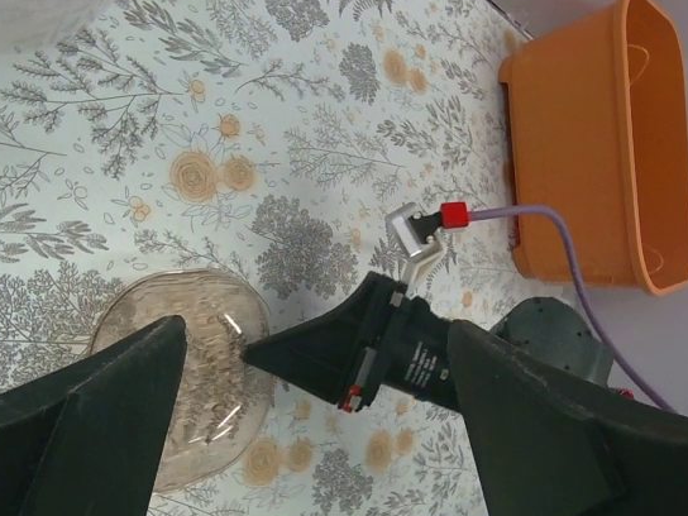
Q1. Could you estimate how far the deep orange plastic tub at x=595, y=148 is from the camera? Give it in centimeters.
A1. Looks like 61.1 centimeters.

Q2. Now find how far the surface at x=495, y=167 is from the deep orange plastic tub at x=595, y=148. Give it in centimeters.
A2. That's roughly 12.9 centimeters.

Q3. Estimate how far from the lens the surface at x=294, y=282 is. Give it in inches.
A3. About 17.3 inches.

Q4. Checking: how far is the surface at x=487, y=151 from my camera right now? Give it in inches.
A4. The depth is 27.1 inches.

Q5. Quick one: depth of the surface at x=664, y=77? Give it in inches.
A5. Estimated at 30.7 inches.

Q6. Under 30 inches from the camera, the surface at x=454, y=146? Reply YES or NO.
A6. YES

